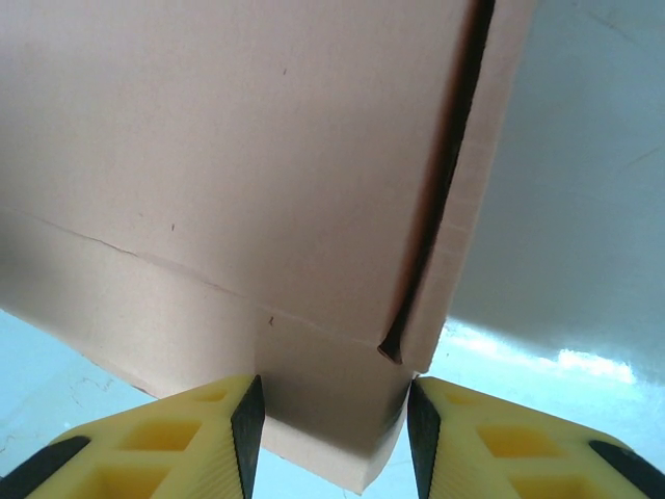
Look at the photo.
Prompt: Is the box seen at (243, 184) further left than the gripper is? Format: JSON
Response: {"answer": true}

Prompt: How far forward is the box, measured from the fingertips along where the gripper points, in cm? Format: JSON
Response: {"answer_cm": 0.9}

Prompt: In the gripper's frame of reference, is the box up or down from the jaws' axis, and how much, in cm? Format: JSON Positive means down.
Response: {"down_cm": -4.7}

